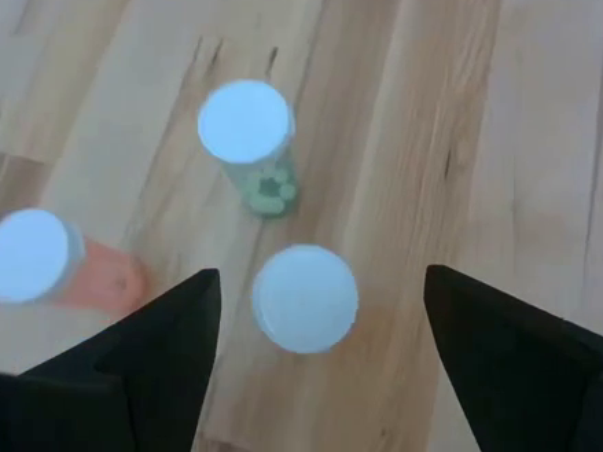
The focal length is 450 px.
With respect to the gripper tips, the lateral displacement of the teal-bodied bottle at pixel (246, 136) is two centimetres left.
